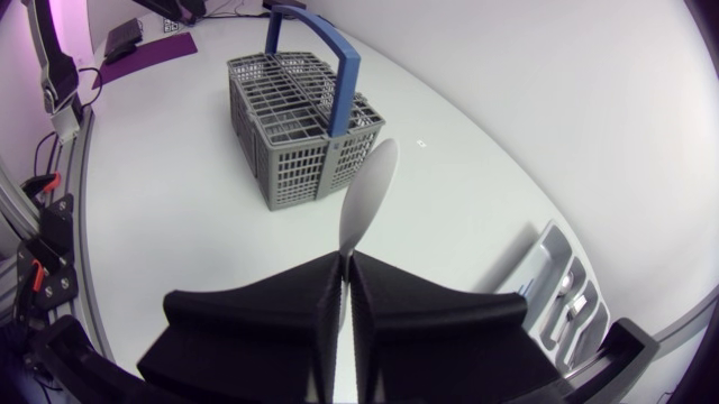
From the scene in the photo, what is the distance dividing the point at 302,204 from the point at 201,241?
5.72 inches

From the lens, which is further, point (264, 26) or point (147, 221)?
point (264, 26)

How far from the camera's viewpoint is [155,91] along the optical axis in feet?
1.397

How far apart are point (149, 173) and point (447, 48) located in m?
0.770

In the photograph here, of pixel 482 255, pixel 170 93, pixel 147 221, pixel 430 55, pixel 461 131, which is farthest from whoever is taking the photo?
pixel 430 55

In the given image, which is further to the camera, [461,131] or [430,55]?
[430,55]

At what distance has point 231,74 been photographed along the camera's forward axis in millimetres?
305

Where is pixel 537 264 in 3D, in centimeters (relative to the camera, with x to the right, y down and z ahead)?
(36.1, 14.4, 37.7)

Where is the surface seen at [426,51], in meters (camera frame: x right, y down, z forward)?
(0.236, -0.424, 0.677)

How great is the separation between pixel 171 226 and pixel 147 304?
110mm

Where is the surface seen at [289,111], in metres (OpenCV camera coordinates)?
(-0.067, -0.087, 0.273)

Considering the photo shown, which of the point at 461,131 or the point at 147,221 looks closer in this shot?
the point at 147,221

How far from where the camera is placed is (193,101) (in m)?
0.428

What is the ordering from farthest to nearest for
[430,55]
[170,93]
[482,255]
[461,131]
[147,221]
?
[430,55] → [461,131] → [170,93] → [482,255] → [147,221]

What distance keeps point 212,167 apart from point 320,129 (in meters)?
0.195

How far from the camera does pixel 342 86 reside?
0.220 metres

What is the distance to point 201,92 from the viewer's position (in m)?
0.453

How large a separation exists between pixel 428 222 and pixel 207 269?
1.036 ft

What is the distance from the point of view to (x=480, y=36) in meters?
0.525

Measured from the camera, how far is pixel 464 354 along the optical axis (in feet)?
0.114

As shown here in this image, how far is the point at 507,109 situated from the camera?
22.10 inches

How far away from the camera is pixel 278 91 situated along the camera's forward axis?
0.295m

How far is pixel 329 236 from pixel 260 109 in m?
0.179
